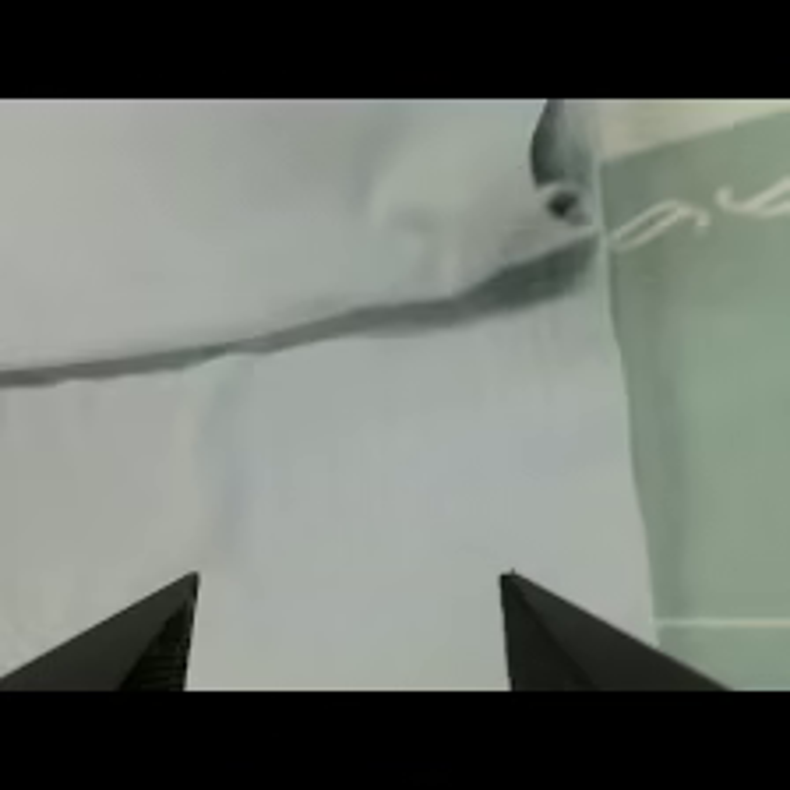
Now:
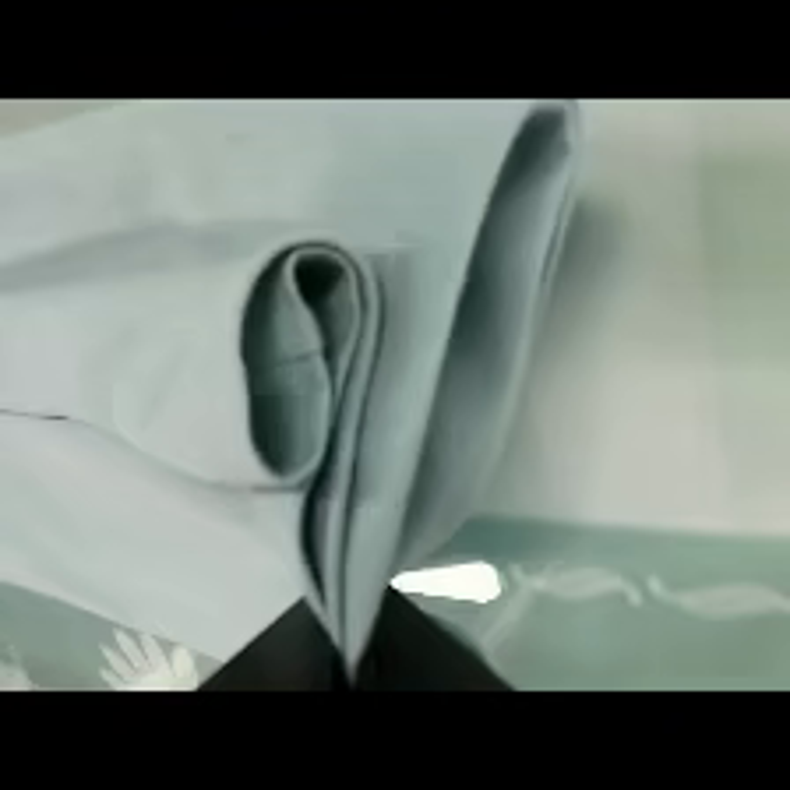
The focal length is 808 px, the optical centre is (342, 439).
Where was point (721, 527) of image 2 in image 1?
[649, 140]
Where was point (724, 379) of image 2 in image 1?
out of view
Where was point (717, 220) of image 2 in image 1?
out of view
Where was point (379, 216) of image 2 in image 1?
out of view
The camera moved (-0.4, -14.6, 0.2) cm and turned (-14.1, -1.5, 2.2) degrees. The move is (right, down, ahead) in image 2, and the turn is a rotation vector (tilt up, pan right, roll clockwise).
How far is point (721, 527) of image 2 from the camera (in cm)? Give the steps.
Match in image 1: (649, 140)
Lens distortion: small
With the camera's turn undone = (649, 140) rotated by (14.1, 1.5, -2.2) degrees = (701, -134)
Disparity in y = -134 - 527 = -661 px
Pixels from centre = -134 - 439 = -573 px
Depth = (focal length · move down - pixels from centre · move ahead) / disparity = (808 · (-14.6) - (-573) · 0.2) / (-661) = (-11796.8 - (-114.6)) / (-661) = -11682.2 / (-661) = 17.7 cm
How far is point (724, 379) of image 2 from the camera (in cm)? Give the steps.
Match in image 1: out of view, so can't triangulate
Depth by eye ≈ 15.9 cm
